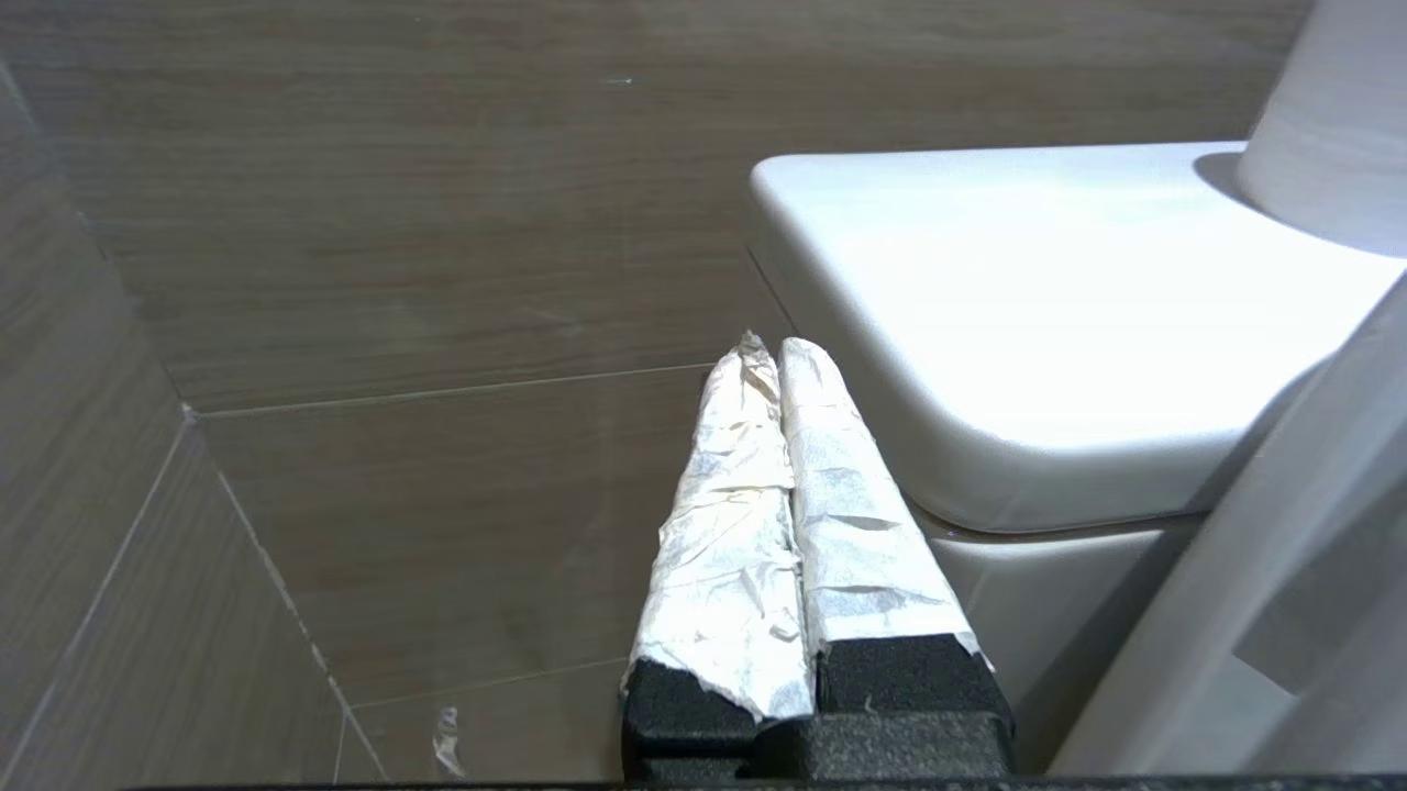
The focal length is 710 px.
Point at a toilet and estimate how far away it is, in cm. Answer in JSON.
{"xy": [1077, 320], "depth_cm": 17.7}
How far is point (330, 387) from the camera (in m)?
0.381
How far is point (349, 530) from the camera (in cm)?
44.4
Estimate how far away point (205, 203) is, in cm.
30.9
